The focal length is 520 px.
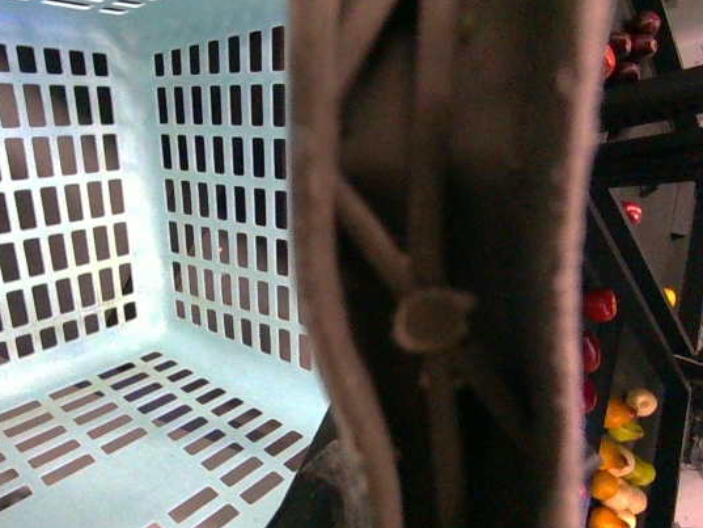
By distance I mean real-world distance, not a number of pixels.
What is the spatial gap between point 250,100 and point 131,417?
0.185 metres

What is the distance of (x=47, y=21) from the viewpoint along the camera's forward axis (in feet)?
0.881

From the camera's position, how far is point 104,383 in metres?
0.307

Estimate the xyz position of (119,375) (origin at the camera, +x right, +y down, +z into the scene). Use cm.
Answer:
(-14.4, 6.9, 31.5)

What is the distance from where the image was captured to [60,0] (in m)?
0.251

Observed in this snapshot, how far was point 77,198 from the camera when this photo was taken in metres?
0.296

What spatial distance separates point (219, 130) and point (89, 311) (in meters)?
0.138

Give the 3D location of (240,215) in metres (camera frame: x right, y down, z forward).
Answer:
(-0.064, -0.028, 0.300)

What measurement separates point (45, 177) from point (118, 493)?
172 mm

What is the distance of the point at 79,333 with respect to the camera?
311 mm

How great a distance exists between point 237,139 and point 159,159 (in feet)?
0.232

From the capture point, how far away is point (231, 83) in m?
0.276

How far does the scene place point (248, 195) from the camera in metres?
0.293

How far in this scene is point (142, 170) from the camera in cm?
32.3

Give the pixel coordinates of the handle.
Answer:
[457, 228]
